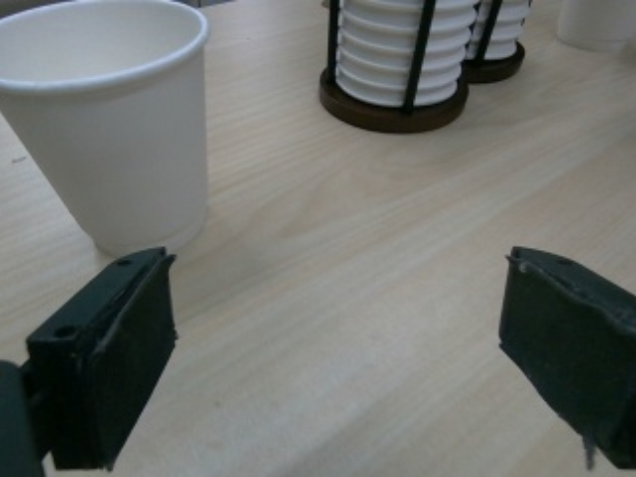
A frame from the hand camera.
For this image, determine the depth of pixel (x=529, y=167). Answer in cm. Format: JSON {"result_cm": 31.9}
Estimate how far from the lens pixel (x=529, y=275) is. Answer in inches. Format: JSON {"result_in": 3.4}
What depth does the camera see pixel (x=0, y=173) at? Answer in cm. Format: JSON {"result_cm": 35.4}
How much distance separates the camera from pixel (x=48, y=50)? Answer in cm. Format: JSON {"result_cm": 23.8}
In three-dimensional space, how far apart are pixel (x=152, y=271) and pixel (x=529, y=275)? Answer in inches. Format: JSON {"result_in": 2.9}
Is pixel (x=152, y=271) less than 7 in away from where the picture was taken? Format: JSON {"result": true}
